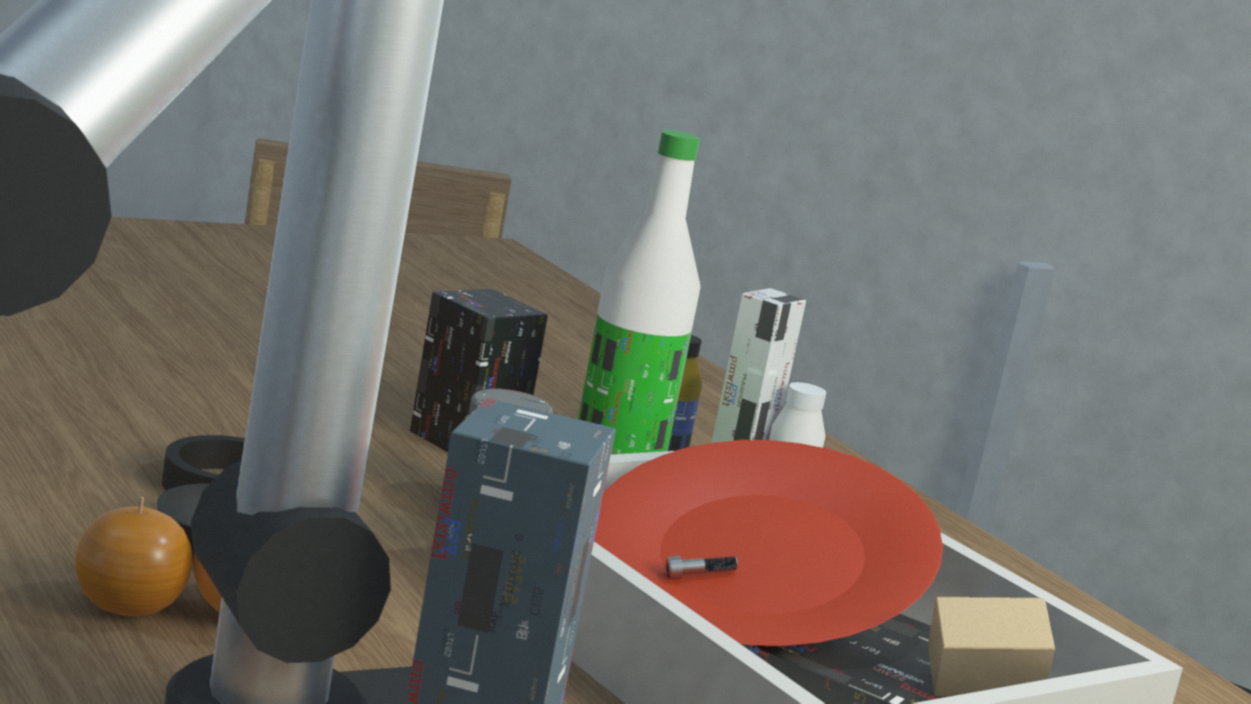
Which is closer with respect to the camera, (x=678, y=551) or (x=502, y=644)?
(x=502, y=644)

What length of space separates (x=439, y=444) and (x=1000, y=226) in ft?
8.767

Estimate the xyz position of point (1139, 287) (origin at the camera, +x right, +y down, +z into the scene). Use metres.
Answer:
(1.052, -0.132, 3.918)

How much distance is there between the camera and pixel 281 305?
96.9 centimetres

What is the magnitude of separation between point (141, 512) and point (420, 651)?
27.2 centimetres

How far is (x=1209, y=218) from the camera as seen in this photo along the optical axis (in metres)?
3.822

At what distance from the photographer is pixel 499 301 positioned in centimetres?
159.6

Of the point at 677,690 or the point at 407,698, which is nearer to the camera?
the point at 407,698

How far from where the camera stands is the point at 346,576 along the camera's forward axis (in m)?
0.998

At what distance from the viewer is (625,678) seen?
1.199m

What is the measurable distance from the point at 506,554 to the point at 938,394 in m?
3.306

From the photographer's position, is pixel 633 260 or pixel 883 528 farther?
pixel 633 260

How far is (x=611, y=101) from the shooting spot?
456.4 centimetres

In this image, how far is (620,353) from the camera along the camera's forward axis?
1490 millimetres

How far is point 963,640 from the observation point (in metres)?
1.177

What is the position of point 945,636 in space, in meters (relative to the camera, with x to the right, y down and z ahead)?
(0.197, 0.175, 1.179)

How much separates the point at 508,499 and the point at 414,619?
0.322m
